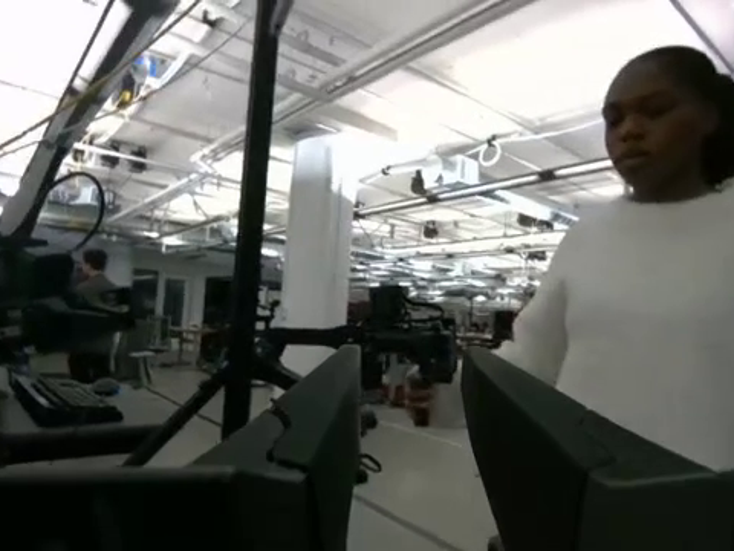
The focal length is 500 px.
Is the gap between the camera and pixel (563,485) smaller than 0.04 meters? Reply YES or NO.
NO
How far is pixel (37,60) from where the picture was taken in metres?
3.15
Please determine how far apart pixel (482,112) and pixel (37,60) are. Measure in metres.
2.93
What's the range from the camera to pixel (506,238) in metres?
4.69
Depth-wise, which is further back, pixel (465,61) or pixel (539,126)?
pixel (539,126)
Is pixel (482,112) nearer to the point the photo was taken from than pixel (384,37)? Reply YES or NO.
NO
